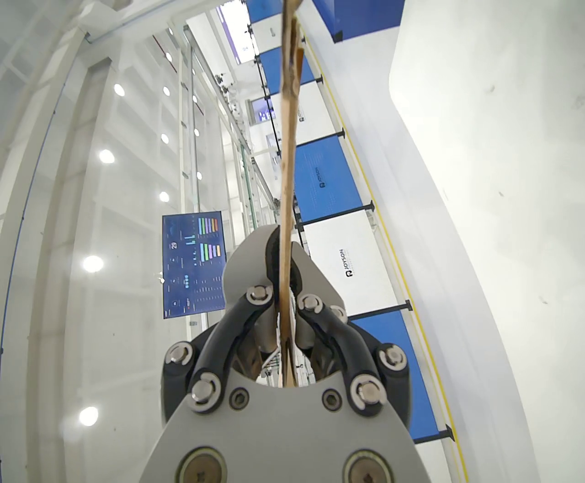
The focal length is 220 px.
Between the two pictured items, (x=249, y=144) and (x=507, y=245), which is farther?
(x=249, y=144)

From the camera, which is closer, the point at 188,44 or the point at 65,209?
the point at 65,209

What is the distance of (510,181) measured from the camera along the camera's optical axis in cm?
30.9

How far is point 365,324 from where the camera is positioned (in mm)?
2701

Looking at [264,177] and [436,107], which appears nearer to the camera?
[436,107]

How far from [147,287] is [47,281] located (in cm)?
135.6

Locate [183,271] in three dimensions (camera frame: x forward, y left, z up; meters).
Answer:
(3.149, 1.478, -0.343)

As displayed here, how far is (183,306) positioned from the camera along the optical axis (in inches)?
116.35

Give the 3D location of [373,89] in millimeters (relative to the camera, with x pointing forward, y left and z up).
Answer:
(2085, -870, 1552)

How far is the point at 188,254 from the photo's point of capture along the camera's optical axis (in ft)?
10.691

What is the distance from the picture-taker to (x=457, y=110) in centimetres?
37.4

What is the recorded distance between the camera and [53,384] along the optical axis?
2.372 meters

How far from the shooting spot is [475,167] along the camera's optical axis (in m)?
0.373

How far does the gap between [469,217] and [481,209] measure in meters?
0.038

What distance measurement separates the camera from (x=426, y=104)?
454 mm

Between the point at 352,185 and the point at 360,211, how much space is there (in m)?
0.441

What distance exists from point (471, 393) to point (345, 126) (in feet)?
11.579
